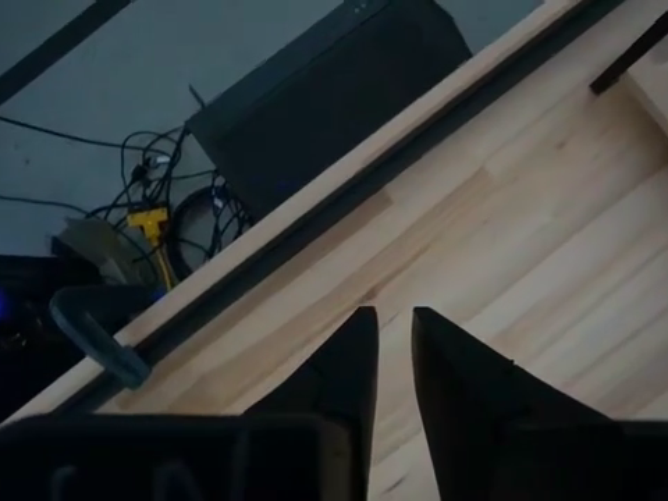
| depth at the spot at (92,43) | 139.6 cm |
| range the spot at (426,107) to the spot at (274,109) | 45.7 cm |
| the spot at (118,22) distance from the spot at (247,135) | 93.0 cm |
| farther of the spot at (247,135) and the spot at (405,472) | The spot at (247,135) |
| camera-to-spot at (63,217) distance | 137.6 cm |
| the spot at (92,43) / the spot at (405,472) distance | 152.6 cm |
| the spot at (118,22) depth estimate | 139.1 cm |
